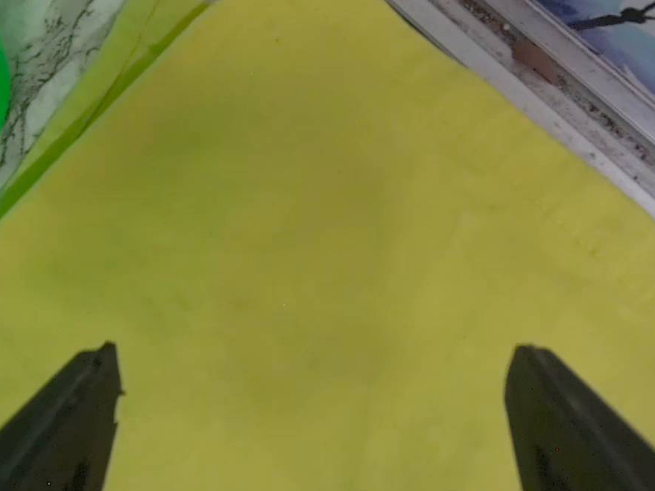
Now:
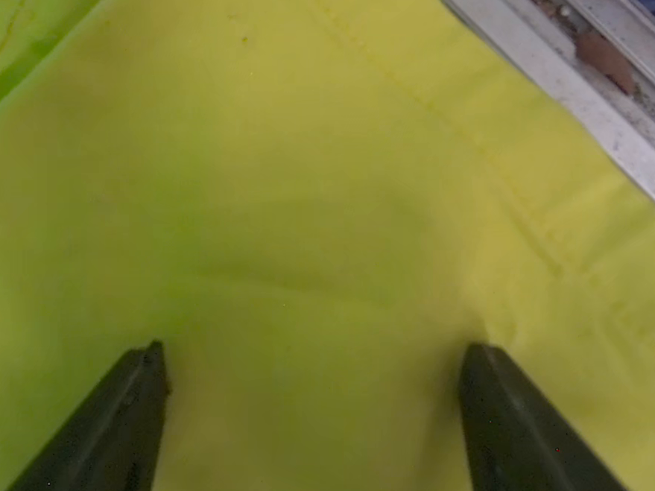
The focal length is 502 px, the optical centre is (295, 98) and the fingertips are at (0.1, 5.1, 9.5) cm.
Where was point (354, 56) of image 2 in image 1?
[340, 54]
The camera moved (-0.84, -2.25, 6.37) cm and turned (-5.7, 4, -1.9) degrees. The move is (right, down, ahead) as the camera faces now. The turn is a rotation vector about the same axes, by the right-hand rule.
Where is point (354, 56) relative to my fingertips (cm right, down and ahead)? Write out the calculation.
In image 1: (340, 54)
Lens distortion: small
Without the rotation = (340, 54) rotated by (5.7, -4, 1.9) degrees = (307, 4)
Parallax in y = 4 - 56 = -52 px
Pixels from centre = 4 - 98 = -94 px
Depth = (focal length · move down - pixels from centre · move ahead) / parallax = (502 · (-2.25) - (-94) · 6.37) / (-52) = (-1129.5 - (-598.78)) / (-52) = -530.72 / (-52) = 10.2 cm
Right of the camera = (x - centre x) · depth / focal length = (354 - 295) · 10.2 / 502 = 1.2 cm
Down from the camera = (y - centre y) · depth / focal length = (56 - 98) · 10.2 / 502 = -0.9 cm
From the fingertips = (right, down, depth) - fingertips = (1.2, -0.9, 10.2) - (0.1, 5.1, 9.5) = (1.1, -6.0, 0.7) cm
Is that point where the fingertips would close? no
